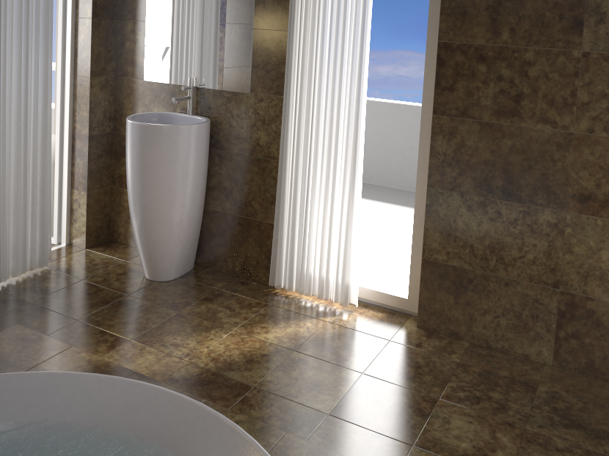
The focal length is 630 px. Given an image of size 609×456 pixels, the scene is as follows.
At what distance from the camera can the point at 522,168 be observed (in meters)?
2.90

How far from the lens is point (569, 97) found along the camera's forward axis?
2.71 m

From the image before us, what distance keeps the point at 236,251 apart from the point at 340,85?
1188 millimetres

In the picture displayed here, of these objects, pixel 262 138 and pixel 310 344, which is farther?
pixel 262 138

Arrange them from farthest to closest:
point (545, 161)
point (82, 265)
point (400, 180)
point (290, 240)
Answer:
point (400, 180)
point (82, 265)
point (290, 240)
point (545, 161)

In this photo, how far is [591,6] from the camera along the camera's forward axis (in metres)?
2.56

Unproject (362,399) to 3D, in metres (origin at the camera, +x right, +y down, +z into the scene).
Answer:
(0.23, 0.66, 2.76)

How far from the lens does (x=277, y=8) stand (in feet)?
10.7

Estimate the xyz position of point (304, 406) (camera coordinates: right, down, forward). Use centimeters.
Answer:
(0, 67, 270)

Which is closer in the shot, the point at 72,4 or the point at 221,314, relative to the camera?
the point at 221,314

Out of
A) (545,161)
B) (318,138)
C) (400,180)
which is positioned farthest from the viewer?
(400,180)

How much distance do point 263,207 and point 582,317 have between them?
1672 millimetres

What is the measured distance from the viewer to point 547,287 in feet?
9.83

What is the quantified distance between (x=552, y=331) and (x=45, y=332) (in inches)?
90.6

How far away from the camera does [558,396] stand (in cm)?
286

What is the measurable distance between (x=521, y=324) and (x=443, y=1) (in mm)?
1536

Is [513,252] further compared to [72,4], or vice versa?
[72,4]

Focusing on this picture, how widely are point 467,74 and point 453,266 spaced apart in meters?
0.93

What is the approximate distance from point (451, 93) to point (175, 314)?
1741mm

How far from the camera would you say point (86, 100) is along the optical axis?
3800 millimetres

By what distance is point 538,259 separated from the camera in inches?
117

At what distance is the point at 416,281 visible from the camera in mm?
3409

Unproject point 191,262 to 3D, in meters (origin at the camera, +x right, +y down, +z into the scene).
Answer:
(-0.65, 0.19, 3.82)
